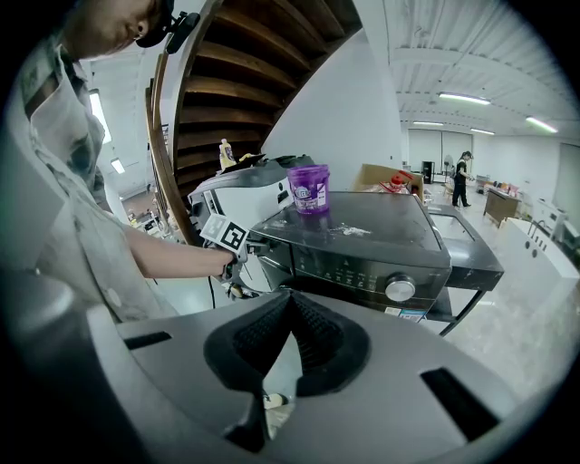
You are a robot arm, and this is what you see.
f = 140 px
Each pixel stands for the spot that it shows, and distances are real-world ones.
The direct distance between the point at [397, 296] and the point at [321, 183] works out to 0.42 m.
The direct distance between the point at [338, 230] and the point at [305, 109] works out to 1.77 m.
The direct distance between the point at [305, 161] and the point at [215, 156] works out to 1.20 m.
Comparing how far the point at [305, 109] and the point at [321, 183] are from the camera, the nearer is the point at [321, 183].
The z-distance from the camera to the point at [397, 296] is 0.24 m.
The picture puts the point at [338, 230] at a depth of 0.39 m.
